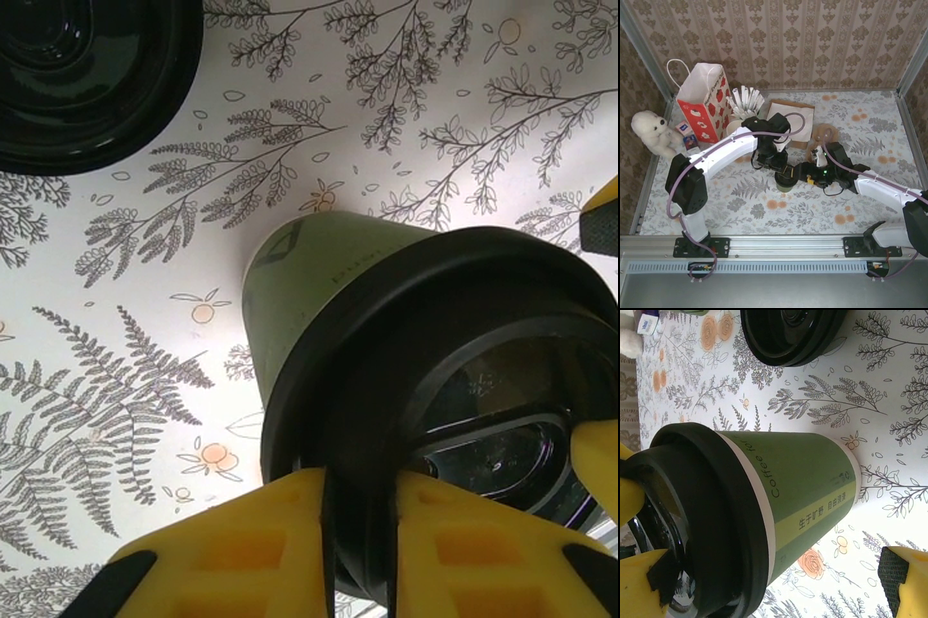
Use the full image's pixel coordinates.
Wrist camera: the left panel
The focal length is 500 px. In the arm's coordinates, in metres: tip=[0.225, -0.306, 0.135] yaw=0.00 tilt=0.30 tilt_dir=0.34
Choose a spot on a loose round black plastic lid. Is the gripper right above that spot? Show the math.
Loose round black plastic lid: pixel (49, 65)
Where the gripper would land: (359, 493)
Gap right in the picture ≈ -0.060 m
Gap up in the picture ≈ 0.083 m
Picture right, in the arm's axes = (cos(yaw), sin(yaw)) = (cos(0.00), sin(0.00)) = (1.000, 0.000)
Picture up, in the arm's axes = (-sin(yaw), cos(yaw)) = (0.000, 1.000)
Move = gap right * picture right + gap up * picture up = -0.060 * (1.000, 0.000) + 0.083 * (0.000, 1.000) = (-0.060, 0.083) m
New position = tip + move = (0.225, -0.306) + (-0.060, 0.083) = (0.165, -0.223) m
Length of the move = sqrt((-0.060)^2 + 0.083^2) = 0.102 m
Lined up (within 0.02 m)? 0.102 >= 0.02, so no
